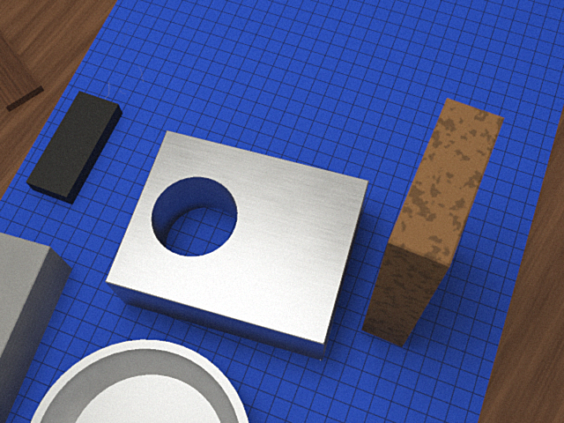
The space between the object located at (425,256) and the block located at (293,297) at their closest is 0.6 inches.
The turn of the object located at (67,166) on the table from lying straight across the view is 68°.
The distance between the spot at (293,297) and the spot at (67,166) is 6.2 inches.
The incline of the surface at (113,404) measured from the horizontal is 0°.
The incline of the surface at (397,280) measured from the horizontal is 90°.
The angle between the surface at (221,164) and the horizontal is 0°.
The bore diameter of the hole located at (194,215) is 1.7 inches.
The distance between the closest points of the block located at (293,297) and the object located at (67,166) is 1.8 inches.
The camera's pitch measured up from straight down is 23°.
